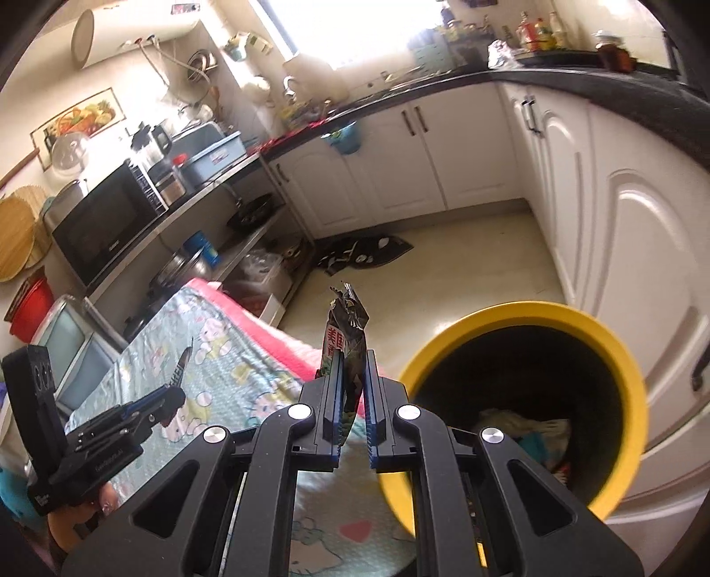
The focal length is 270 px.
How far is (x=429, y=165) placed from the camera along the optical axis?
3.813ft

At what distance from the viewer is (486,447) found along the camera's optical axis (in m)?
0.061

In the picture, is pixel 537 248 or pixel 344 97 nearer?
pixel 537 248

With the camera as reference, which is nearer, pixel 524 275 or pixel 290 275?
pixel 524 275

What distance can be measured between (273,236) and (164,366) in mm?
1336

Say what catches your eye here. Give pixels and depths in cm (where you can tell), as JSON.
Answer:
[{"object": "microwave", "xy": [107, 222]}, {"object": "wrapper", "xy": [181, 371]}, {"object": "dark green pea snack packet", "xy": [349, 331]}, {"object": "bin", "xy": [524, 311], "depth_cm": 26.2}]

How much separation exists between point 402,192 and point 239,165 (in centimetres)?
85.5

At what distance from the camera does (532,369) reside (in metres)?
0.284

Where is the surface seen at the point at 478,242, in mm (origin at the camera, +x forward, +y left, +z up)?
(1178, -591, 231)

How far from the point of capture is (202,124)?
1.177 m

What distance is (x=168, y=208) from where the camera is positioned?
36.43 inches

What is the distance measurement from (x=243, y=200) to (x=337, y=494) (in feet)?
5.819

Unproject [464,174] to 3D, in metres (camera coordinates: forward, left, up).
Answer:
(1.131, -0.531, 0.554)

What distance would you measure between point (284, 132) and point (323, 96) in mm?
391

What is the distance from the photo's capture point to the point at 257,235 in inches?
51.57

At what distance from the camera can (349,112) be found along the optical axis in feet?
3.527

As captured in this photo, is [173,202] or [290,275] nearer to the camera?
[173,202]

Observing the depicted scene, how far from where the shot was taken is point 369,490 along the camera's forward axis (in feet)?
0.648
